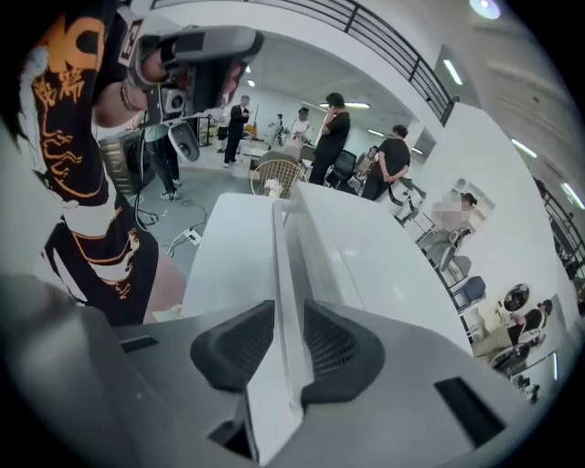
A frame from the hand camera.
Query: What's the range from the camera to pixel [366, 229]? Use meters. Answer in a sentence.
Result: Pixel [366, 229] is at a depth of 0.217 meters.
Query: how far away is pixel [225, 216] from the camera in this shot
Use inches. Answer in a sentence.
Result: Along the camera's viewing axis, pixel [225, 216] is 20.3 inches out.
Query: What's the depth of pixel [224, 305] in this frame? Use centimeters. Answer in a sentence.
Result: Relative to the camera, pixel [224, 305] sits at a depth of 30.1 centimeters.
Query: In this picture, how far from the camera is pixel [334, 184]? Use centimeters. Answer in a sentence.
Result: The estimated depth of pixel [334, 184] from the camera is 222.0 centimeters.
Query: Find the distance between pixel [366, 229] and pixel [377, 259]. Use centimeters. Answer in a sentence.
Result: The straight-line distance between pixel [366, 229] and pixel [377, 259] is 6.0 centimeters.
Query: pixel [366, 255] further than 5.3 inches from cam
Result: yes
